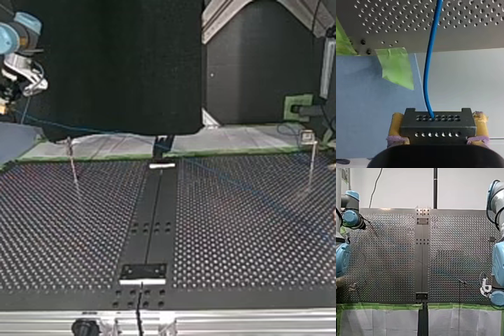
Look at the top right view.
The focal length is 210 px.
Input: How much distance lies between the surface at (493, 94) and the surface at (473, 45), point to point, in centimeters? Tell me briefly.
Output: Looks like 29.7cm.
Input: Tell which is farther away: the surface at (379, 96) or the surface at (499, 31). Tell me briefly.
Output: I'd go with the surface at (379, 96).
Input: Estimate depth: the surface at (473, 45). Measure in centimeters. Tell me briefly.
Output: About 45.6cm.
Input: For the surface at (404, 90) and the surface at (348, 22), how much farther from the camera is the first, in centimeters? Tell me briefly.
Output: Close to 18.5cm.
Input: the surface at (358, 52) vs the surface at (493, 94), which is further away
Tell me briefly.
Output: I'd go with the surface at (493, 94).
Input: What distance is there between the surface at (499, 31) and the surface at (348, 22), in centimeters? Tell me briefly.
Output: Roughly 30.2cm in a straight line.
